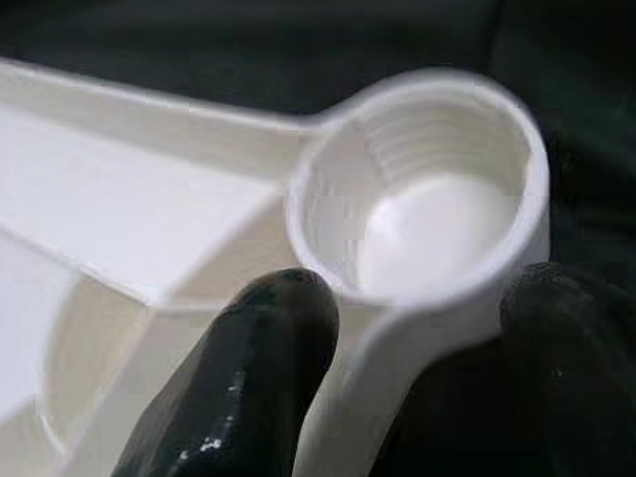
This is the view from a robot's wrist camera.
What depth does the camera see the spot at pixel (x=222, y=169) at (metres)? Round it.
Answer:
0.17 m.
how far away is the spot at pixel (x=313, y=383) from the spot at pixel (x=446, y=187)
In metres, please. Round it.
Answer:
0.07 m.
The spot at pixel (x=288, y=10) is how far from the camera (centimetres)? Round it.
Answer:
20 cm.
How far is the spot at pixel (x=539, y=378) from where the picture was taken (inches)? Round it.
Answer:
3 in.
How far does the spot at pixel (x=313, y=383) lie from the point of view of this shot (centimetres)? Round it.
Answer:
8 cm.
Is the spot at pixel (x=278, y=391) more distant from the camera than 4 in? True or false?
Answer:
False.
